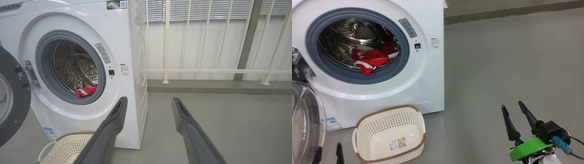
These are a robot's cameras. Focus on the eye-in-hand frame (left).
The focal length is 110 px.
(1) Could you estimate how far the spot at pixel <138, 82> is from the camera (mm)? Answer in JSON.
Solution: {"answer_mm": 550}
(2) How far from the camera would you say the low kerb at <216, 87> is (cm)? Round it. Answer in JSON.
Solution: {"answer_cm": 125}
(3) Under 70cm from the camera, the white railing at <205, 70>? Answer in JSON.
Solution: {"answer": false}
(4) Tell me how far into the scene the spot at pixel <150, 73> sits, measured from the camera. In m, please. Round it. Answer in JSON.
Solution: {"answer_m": 1.55}
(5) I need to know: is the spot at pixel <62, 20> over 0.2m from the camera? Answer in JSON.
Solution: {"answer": true}
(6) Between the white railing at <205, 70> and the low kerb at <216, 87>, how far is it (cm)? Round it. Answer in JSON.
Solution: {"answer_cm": 24}
